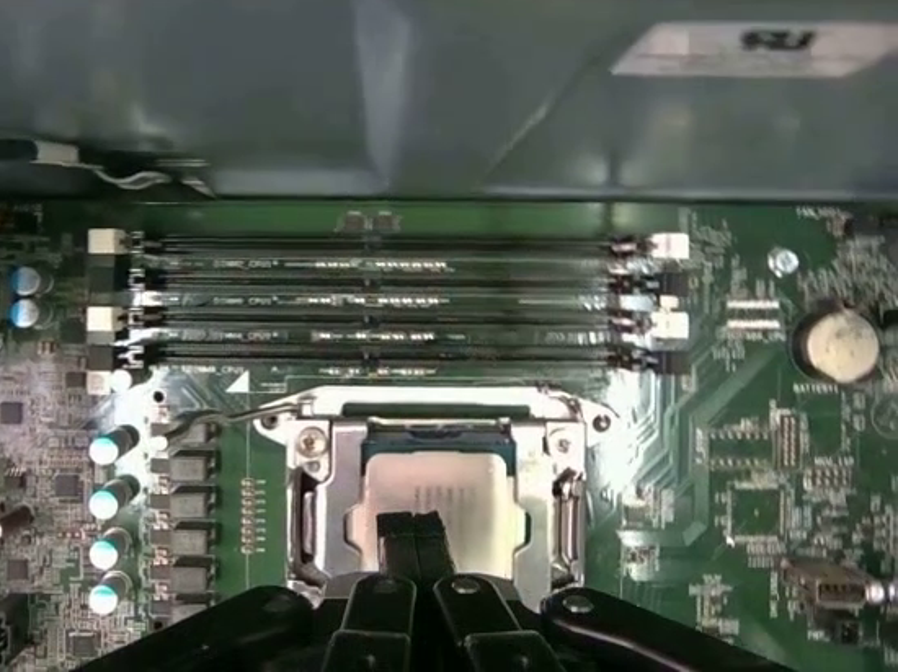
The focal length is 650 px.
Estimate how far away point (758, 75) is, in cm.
8.3
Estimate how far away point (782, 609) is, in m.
0.184
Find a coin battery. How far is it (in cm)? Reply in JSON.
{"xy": [836, 341], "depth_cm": 17.8}
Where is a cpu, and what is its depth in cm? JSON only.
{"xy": [441, 481], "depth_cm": 17.6}
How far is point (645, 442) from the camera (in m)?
0.184
